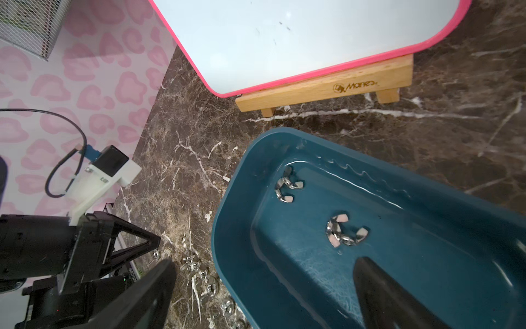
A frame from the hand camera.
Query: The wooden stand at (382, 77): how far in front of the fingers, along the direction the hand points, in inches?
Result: 4.3 in.
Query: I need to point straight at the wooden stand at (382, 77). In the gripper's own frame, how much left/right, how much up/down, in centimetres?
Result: Right by 10.2 cm, up by 8.0 cm.
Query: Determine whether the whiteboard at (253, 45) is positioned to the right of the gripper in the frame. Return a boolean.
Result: False
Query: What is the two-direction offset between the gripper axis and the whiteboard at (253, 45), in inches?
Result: Left by 0.4 in, up by 4.2 in.
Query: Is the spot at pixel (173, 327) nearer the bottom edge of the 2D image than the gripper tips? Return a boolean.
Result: True.
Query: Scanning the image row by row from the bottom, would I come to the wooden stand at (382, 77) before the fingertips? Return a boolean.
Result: False.
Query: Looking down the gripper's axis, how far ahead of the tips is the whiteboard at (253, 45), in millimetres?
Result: 176 mm.
